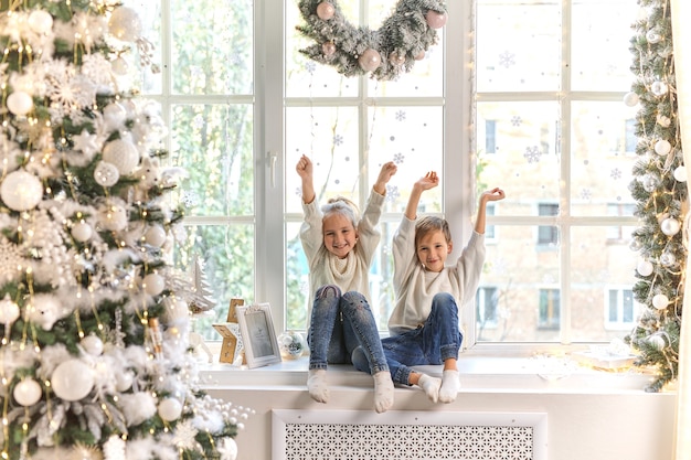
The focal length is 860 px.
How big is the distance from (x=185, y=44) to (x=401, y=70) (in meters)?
0.81

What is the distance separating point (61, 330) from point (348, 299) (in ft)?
3.51

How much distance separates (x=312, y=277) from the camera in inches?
118

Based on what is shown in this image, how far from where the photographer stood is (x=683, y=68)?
2637 mm

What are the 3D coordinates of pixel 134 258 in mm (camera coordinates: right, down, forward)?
(-500, 68, 2041)

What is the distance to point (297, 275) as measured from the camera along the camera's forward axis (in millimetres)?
3156

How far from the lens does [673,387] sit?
277 cm

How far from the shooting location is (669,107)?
9.11 ft

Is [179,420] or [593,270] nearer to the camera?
[179,420]

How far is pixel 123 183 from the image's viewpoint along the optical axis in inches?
79.0

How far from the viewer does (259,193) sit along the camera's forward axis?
3133 millimetres

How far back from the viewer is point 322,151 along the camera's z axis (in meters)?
3.12

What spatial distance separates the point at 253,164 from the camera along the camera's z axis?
314 cm

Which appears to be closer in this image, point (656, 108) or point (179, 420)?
point (179, 420)

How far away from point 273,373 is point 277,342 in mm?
183

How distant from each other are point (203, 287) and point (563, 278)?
1.27 meters

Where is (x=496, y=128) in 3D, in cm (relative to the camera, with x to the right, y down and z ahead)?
(54, -37, 312)

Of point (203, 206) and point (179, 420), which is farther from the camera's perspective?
point (203, 206)

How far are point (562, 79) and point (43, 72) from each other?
6.10ft

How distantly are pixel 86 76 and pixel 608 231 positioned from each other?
6.32ft

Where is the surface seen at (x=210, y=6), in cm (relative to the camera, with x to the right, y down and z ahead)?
(-49, -81, 313)
